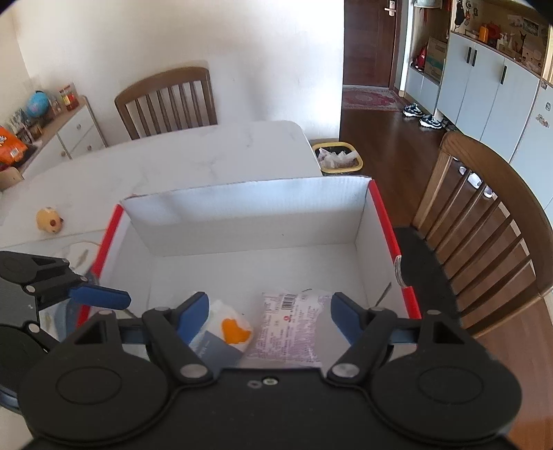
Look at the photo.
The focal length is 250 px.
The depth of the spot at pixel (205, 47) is 87.6 cm.
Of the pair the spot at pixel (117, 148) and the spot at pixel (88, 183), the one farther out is the spot at pixel (117, 148).
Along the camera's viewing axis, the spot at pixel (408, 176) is 153.8 cm out.
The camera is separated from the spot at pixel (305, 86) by 105.7 cm.
